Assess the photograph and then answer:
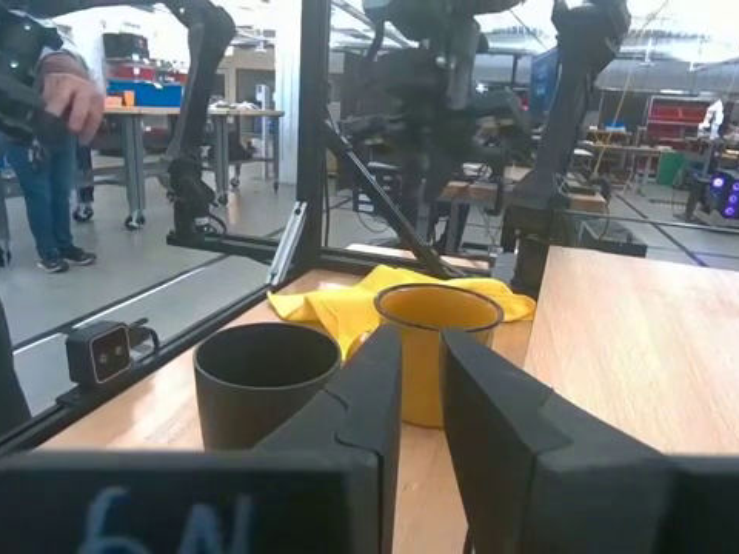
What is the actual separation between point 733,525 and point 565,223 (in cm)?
70.3

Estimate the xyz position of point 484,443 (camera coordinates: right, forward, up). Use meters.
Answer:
(0.018, 0.078, -0.026)

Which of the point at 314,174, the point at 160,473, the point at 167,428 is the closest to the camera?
the point at 160,473

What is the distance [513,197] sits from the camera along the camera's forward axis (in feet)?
2.367

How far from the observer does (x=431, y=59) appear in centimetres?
46.1

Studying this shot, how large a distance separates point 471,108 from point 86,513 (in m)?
0.481

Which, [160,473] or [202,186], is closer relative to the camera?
[160,473]

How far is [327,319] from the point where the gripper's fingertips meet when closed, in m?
0.464

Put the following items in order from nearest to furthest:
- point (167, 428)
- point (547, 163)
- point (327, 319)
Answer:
point (167, 428) → point (327, 319) → point (547, 163)

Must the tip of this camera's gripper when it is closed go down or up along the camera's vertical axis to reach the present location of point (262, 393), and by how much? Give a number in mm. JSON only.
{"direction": "down", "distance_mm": 34}

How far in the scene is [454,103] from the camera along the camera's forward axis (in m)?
0.476

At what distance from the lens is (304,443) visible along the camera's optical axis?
61 millimetres

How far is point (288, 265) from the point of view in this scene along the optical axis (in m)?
0.781

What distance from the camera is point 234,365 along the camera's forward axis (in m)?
0.285

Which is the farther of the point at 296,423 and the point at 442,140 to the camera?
the point at 442,140

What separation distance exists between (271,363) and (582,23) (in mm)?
622

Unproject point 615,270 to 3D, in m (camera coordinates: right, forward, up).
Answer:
(0.203, 0.416, 0.006)

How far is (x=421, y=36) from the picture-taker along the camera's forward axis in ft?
1.612

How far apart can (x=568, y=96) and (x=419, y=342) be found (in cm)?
47.2

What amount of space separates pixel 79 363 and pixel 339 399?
0.428 meters

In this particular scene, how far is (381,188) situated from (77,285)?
3134mm

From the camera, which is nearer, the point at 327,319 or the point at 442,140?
the point at 442,140

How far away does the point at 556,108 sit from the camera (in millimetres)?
689

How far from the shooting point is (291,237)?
79.3 centimetres

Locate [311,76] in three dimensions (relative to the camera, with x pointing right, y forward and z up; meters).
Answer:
(-0.087, 0.749, 0.301)

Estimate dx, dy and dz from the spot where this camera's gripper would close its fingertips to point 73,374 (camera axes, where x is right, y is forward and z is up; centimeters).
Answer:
(-26.5, 31.6, -6.5)

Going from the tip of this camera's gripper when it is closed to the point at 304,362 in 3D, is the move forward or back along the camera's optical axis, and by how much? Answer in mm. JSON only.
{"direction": "forward", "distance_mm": 179}
